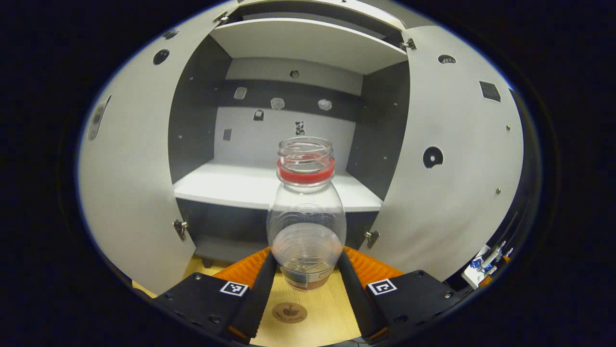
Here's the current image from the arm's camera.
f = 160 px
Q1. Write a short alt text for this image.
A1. A gripper holds an empty bottle in front of an open cabinet, seen through a fisheye lens.

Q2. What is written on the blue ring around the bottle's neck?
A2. The ring is red, not blue.

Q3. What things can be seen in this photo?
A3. There is a clear plastic bottle, a gripper with black and orange parts, an open cabinet and a wooden surface.

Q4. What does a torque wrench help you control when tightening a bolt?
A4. How much turning force is applied.

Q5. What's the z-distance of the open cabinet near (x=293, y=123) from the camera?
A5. 48.7 centimetres

